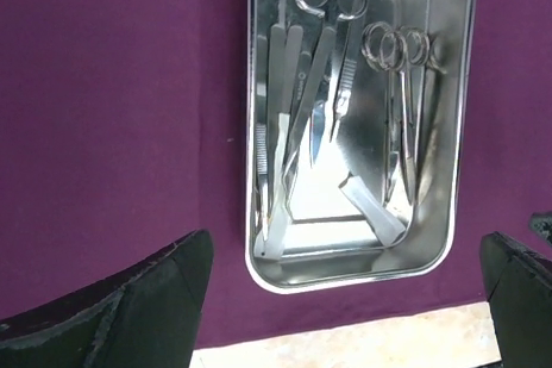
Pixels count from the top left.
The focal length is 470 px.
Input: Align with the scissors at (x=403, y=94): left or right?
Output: Right
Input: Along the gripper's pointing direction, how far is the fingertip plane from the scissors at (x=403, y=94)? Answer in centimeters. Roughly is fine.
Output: 20 cm
